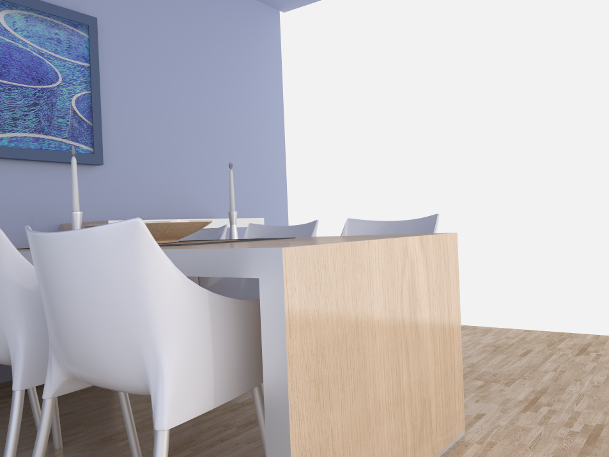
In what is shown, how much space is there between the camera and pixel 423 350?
1758mm

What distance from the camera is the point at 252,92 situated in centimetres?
471

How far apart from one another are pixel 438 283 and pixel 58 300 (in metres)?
1.17

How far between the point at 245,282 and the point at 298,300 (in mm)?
1627

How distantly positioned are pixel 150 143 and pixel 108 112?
0.36 metres

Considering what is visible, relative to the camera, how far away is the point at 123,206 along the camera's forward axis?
365cm

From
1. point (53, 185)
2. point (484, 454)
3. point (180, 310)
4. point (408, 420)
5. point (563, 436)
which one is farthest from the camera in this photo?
point (53, 185)

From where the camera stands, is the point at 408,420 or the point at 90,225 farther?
the point at 90,225

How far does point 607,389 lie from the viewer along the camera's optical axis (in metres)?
2.48

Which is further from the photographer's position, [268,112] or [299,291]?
[268,112]

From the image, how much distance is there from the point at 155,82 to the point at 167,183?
0.70 metres

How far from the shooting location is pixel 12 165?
3.08 metres

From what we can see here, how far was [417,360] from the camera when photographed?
5.65 feet

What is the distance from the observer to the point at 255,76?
4.76 meters

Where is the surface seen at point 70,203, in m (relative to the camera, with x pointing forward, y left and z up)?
(3.35, 1.39, 0.15)

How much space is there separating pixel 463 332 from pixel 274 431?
288 cm

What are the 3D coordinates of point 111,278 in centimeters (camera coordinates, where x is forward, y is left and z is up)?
(114, 39, -10)

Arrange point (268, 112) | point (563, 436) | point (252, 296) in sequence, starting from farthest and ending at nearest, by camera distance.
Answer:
point (268, 112) > point (252, 296) > point (563, 436)

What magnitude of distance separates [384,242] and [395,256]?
0.26ft

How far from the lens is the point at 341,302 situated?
1387mm

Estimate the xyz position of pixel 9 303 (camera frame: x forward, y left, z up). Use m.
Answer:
(1.48, 0.78, -0.20)

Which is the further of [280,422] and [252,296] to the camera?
[252,296]

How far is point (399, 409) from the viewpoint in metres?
1.61
